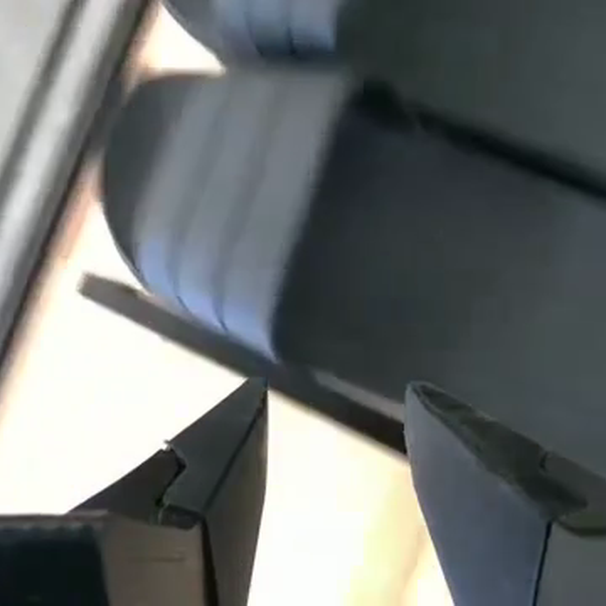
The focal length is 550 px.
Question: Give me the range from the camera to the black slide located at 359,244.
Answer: That's 0.181 metres.

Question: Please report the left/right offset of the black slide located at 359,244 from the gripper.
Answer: Should be 0.013 metres to the right.

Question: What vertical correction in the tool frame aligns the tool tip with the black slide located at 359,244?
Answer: The black slide located at 359,244 is 0.013 metres up.

